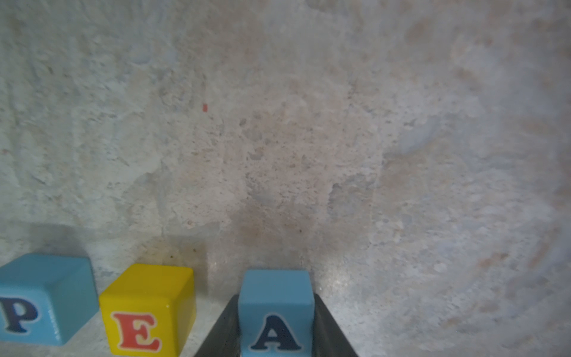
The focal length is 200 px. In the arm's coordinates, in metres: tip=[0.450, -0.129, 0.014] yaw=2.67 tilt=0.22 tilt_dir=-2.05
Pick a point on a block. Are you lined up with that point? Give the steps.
Block: at (273, 311)
Where the gripper would land: (277, 300)
Offset right in the image ~ -0.002 m
Offset up in the image ~ 0.013 m, after correcting for the viewing angle (in raw pixels, the point is below the landing spot)
Image right, in the arm's axes = (cos(yaw), sin(yaw)) = (cos(2.67), sin(2.67)) = (-0.891, 0.454)
Image up, in the arm's axes = (-sin(yaw), cos(yaw)) = (-0.454, -0.891)
Move = offset right * image right + offset up * image up = -0.002 * (-0.891, 0.454) + 0.013 * (-0.454, -0.891) = (-0.004, -0.012) m
Goal = tip + move = (0.450, -0.129) + (-0.004, -0.012) = (0.446, -0.141) m
Length of the move = sqrt((-0.004)**2 + (-0.012)**2) = 0.013 m
Lined up (within 0.02 m)? 0.013 < 0.02, so yes
